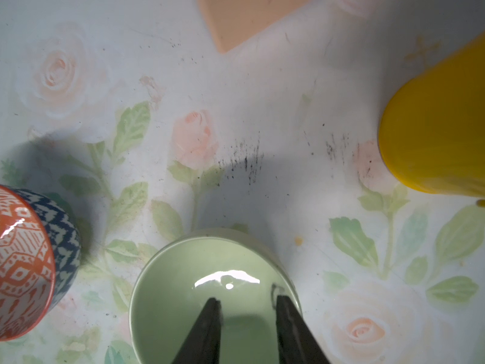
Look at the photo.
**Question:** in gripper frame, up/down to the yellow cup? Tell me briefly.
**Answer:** Estimate: 6.6 cm up.

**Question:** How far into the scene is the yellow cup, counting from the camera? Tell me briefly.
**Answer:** It's 10.1 cm away.

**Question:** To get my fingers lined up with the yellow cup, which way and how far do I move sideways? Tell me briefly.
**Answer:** About 10.4 cm right, I think.

